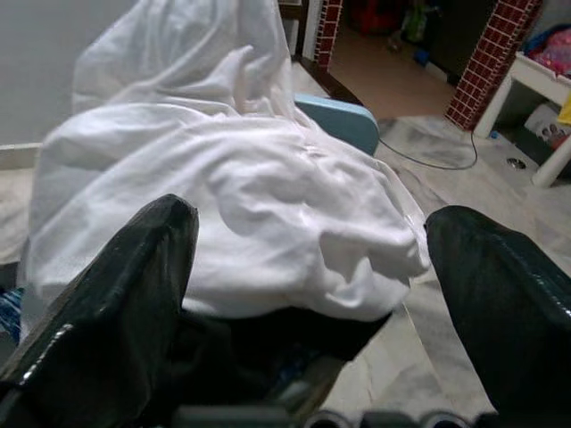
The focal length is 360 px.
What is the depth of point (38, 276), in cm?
20.9
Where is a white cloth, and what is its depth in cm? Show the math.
Position in the image: (187, 111)
Edges: (38, 166), (368, 156)
Size in the image = √((368 - 38)² + (166 - 156)²) = 330 px
Real size ≈ 27.3 cm
Distance from the camera = focal length × real size / size in the image = 360 × 27.3 / 330 = 29.8 cm
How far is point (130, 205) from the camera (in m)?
0.224
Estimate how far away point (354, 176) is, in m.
0.299
